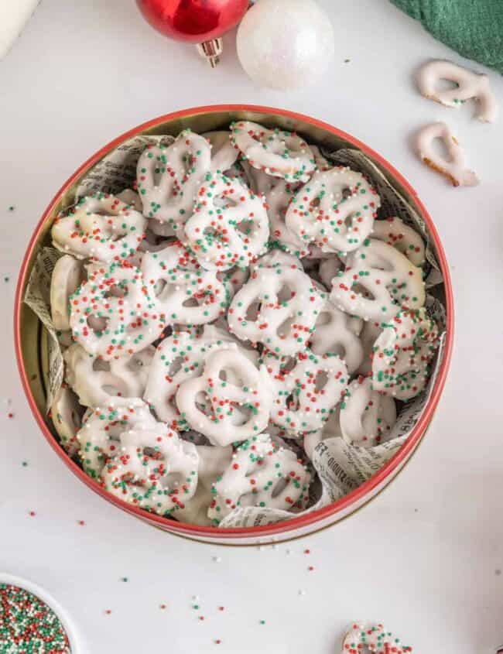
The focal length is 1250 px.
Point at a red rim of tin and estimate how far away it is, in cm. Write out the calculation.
Location: (289, 522)
Opposite edges: (172, 114), (302, 525)
Size in pixels = √((302 - 172)² + (525 - 114)²) = 431 px
Physical size ≈ 19.6 cm
Distance from the camera = focal length × physical size / size in pixels = 1250 × 19.6 / 431 = 56.8 cm
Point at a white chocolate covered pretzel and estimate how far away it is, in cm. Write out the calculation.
Location: (179, 370)
Opposite edges: (155, 411), (207, 327)
Size in pixels = √((207 - 155)² + (411 - 327)²) = 99 px
Physical size ≈ 4.7 cm
Distance from the camera = focal length × physical size / size in pixels = 1250 × 4.7 / 99 = 59.3 cm
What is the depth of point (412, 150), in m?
0.638
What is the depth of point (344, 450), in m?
0.579
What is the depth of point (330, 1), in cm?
64.1
